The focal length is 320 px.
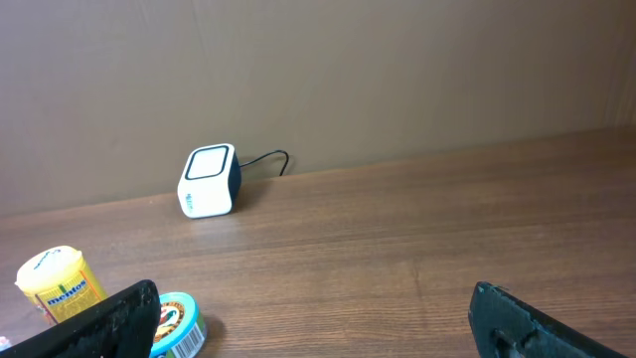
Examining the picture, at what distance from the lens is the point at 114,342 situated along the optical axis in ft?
0.247

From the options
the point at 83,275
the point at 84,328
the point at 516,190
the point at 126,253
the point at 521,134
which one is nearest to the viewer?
the point at 84,328

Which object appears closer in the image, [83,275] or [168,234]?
[83,275]

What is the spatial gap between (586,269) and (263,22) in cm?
54.4

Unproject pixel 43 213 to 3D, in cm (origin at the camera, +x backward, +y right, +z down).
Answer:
(-70.2, -59.8, 7.7)

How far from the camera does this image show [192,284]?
396 mm

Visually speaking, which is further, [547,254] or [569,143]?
[569,143]

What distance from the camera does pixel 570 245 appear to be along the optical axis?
34.0 cm

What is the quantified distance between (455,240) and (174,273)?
0.358m

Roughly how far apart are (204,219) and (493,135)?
54.3 cm

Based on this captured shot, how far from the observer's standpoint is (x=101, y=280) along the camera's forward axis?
1.436 ft

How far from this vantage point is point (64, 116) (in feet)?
2.062

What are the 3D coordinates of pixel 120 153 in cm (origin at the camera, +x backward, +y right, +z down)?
(-65.6, -39.8, -5.0)

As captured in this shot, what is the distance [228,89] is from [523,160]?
0.521m

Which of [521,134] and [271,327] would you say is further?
[521,134]

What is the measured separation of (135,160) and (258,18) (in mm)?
381

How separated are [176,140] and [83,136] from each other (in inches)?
7.52

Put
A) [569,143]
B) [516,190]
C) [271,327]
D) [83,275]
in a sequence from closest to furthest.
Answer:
[271,327]
[83,275]
[516,190]
[569,143]

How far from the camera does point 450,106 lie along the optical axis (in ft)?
1.901

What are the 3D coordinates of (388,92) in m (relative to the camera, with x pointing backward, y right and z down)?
(-0.576, 0.131, -0.152)

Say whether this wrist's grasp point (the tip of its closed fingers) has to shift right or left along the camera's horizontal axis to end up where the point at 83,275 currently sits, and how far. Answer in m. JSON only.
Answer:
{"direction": "left", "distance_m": 0.243}

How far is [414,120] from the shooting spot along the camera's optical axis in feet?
1.951

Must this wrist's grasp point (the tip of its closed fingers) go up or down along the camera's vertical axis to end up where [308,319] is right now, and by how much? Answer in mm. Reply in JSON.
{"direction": "down", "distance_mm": 105}

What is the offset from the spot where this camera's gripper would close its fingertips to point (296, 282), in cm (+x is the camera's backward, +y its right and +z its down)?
(-27.2, -2.1, 8.4)

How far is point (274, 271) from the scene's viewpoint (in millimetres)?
389

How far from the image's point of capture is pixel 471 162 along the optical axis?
21.55 inches

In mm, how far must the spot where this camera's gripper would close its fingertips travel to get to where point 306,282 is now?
282
